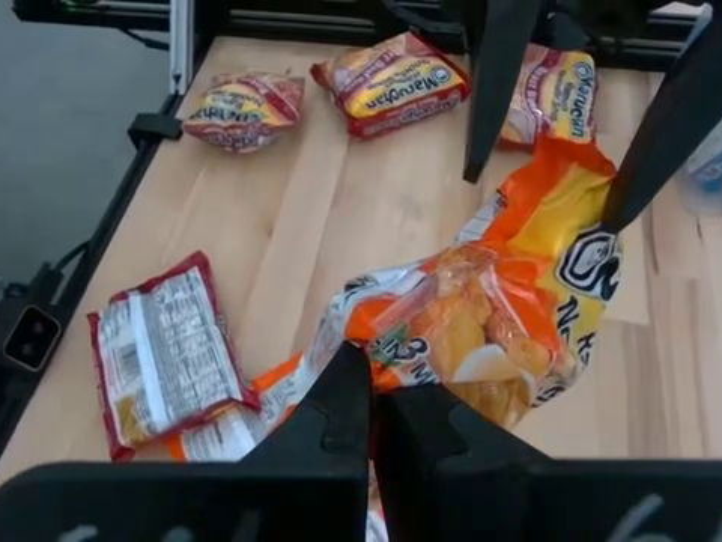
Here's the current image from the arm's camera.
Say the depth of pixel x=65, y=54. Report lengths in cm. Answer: 190.8 centimetres.
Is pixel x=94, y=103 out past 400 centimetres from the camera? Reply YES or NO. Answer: NO
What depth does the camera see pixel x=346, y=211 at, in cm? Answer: Approximately 45.7 centimetres.
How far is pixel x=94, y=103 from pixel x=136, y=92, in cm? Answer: Approximately 16.1 centimetres.
